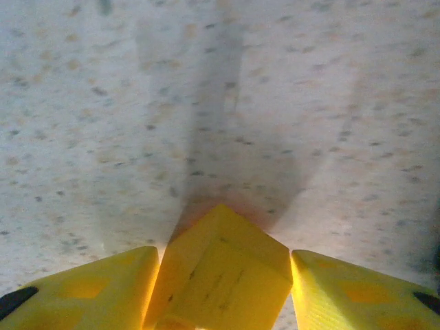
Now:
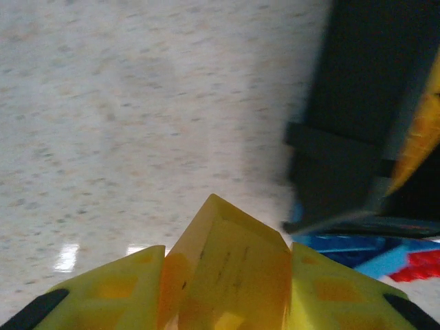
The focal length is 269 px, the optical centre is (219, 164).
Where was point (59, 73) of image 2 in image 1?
[92, 131]
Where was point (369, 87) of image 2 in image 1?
out of view
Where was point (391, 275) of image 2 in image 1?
out of view
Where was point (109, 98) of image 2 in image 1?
[171, 165]
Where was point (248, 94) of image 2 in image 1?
[395, 146]
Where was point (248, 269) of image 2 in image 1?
moved
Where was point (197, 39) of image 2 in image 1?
[321, 59]
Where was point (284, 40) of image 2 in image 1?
out of view
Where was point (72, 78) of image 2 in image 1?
[113, 137]
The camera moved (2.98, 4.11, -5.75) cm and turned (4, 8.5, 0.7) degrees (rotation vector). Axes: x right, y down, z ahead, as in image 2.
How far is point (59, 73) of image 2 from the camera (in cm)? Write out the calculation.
Match in image 1: (92, 131)
Lens distortion: small
With the camera's turn undone = (92, 131) rotated by (-4, -8.5, -0.7) degrees = (40, 150)
Shift in y = 150 - 73 = 77 px
Pixels from centre = 150 - 164 = -14 px
Depth = (focal length * move down - pixels from centre * move ahead) / shift = (269 * 4.11 - (-14) * (-5.75)) / 77 = (1105.59 - 80.5) / 77 = 1025.09 / 77 = 13.3 cm
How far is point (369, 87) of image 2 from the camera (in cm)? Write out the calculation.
Match in image 1: out of view, so can't triangulate
Depth by eye: about 11.4 cm
